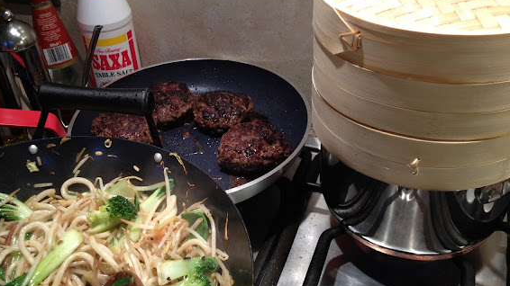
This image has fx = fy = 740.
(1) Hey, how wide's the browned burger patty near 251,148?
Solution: Maybe 3.5 in.
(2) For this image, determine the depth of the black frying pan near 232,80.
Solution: Somewhere near 41.7 in.
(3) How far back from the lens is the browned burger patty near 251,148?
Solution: Looks like 36.0 in.
